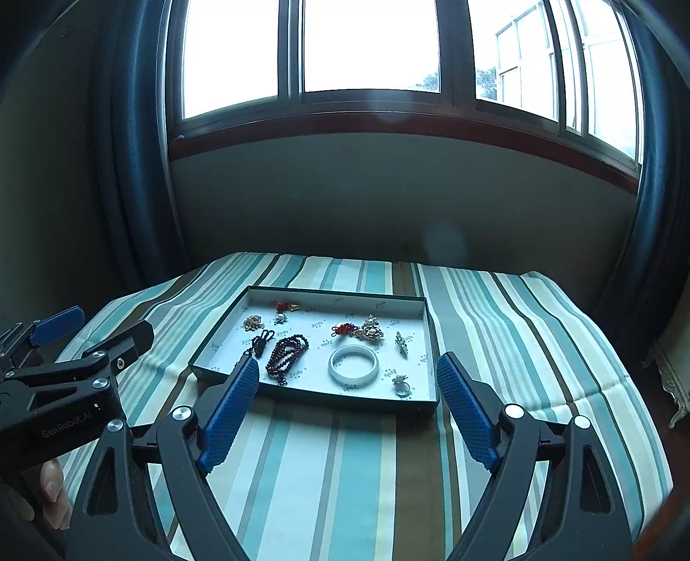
Is distance camera to the tray located at 207,371 smaller than 0.18 m? (yes/no)
=> No
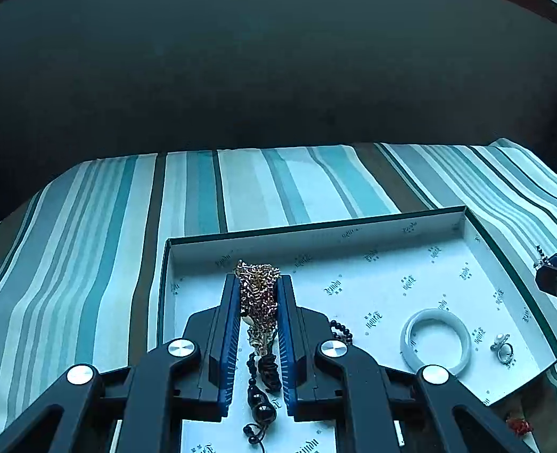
Is distance camera to the spot at 455,246 smaller than 0.2 m? (yes/no)
=> No
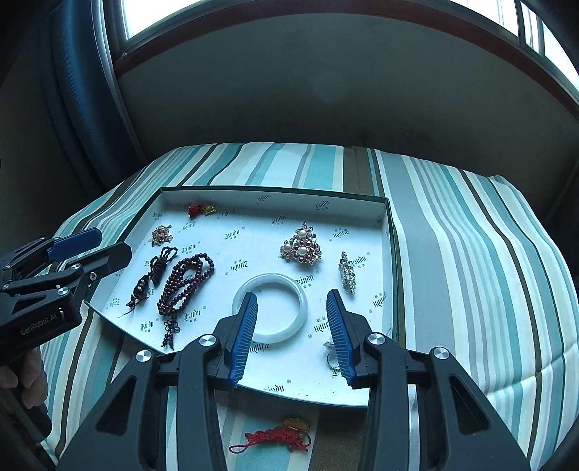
Is distance camera to the rhinestone clip located at 347,272 smaller than 0.096 m? (yes/no)
=> No
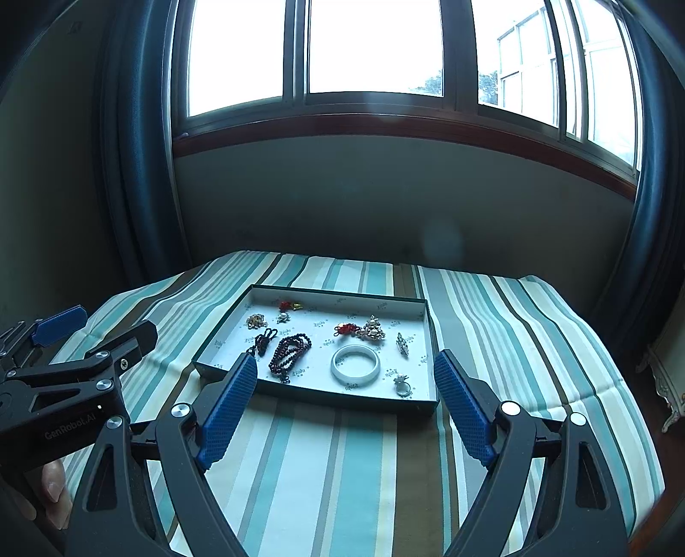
Is distance camera to the shallow dark-rimmed tray located at 431,339 smaller than 0.2 m? (yes/no)
=> No
